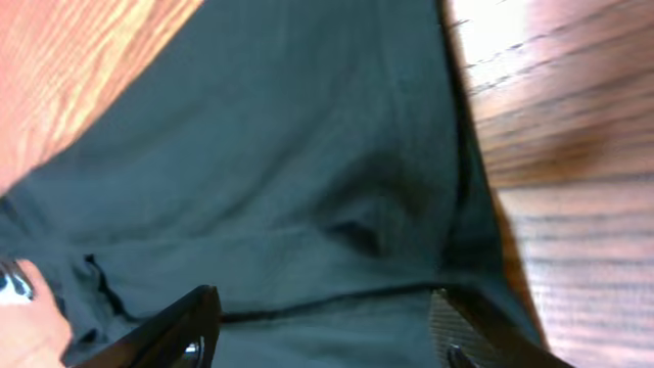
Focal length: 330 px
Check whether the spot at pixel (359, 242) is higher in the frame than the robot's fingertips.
yes
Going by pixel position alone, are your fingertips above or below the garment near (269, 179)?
below
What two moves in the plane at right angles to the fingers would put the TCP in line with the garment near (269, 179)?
left by 27 mm and up by 6 mm
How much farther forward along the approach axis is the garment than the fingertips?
75 mm
